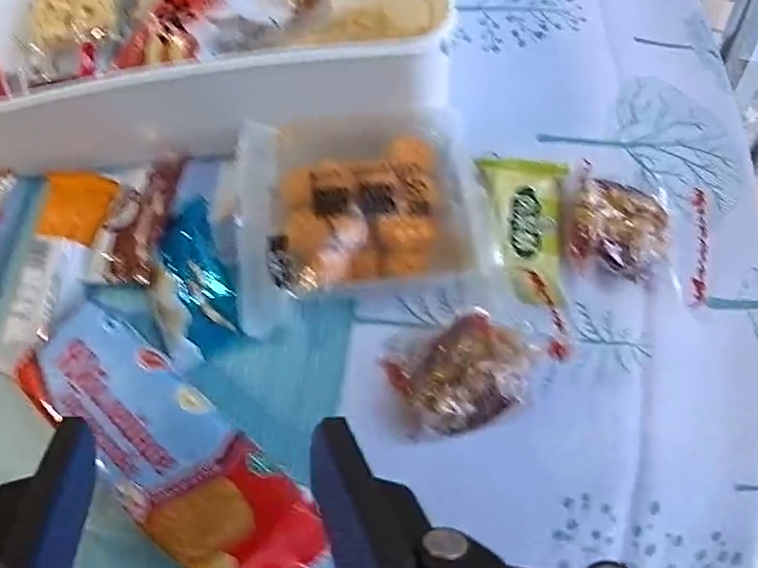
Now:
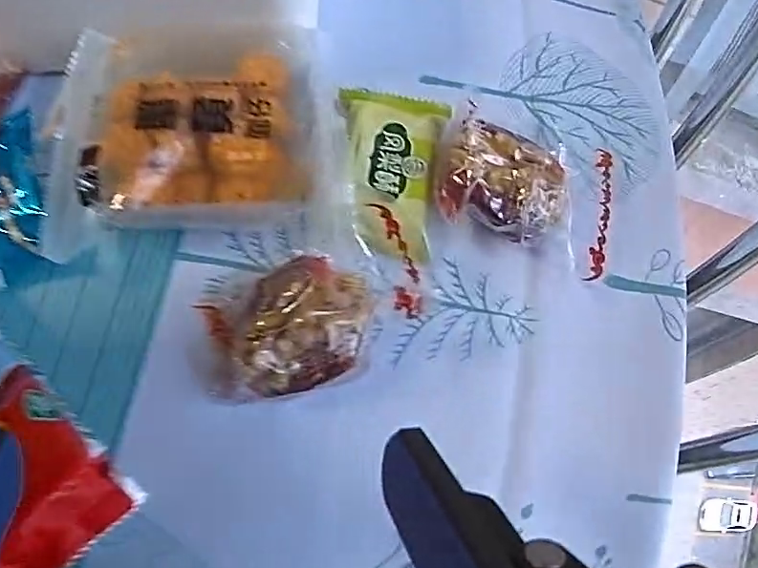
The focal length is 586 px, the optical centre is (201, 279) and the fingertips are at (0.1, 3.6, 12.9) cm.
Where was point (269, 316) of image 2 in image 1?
[446, 369]
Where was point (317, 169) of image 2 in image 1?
[468, 237]
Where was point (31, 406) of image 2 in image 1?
[252, 465]
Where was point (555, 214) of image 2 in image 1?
[663, 253]
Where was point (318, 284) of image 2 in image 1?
[484, 339]
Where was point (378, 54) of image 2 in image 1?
[498, 119]
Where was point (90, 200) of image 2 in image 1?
[284, 283]
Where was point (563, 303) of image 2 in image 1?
[673, 328]
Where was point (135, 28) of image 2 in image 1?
[294, 119]
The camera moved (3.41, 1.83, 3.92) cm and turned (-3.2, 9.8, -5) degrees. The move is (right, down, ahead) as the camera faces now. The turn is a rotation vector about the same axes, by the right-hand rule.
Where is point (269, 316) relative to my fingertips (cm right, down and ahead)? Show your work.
Same point in image 1: (446, 369)
Lens distortion: too large to triangulate
Estimated depth ~ 19.5 cm
Right of the camera = (x - centre x) * depth / focal length = (269 - 201) * 19.5 / 586 = 2.3 cm
Down from the camera = (y - centre y) * depth / focal length = (316 - 279) * 19.5 / 586 = 1.2 cm
From the fingertips = (right, down, depth) - fingertips = (2.3, 1.2, 19.5) - (0.1, 3.6, 12.9) = (2.2, -2.4, 6.6) cm
If I closed now, would that point be between the fingertips? no
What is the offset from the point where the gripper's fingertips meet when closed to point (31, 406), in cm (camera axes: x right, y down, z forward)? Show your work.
Same point in image 1: (252, 465)
Lens distortion: too large to triangulate
Estimated depth ~ 19.1 cm
Right of the camera ~ -5.8 cm
Down from the camera ~ 4.4 cm
From the fingertips = (right, down, depth) - fingertips = (-5.8, 4.4, 19.1) - (0.1, 3.6, 12.9) = (-5.9, 0.8, 6.2) cm
If I closed now, would that point be between the fingertips? no
